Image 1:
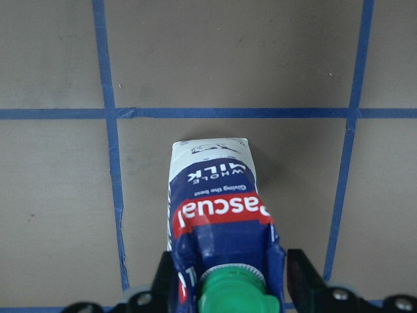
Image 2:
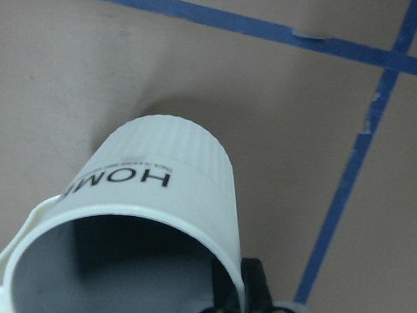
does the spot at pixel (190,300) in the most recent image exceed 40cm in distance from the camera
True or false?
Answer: false
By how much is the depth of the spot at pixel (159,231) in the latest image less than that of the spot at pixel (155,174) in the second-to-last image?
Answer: 8.7cm
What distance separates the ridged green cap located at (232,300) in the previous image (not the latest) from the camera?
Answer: 12.6cm
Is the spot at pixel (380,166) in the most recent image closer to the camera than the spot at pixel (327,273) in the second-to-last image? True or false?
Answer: true
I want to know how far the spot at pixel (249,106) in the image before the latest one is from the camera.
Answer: 29.2cm
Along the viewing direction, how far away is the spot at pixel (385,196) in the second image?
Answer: 27.0cm
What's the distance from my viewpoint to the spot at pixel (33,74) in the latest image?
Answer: 24.4cm
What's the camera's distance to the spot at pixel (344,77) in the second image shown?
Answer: 24.3cm
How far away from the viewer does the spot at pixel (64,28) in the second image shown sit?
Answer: 23.4cm
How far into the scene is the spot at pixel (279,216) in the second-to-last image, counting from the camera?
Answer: 33.2cm
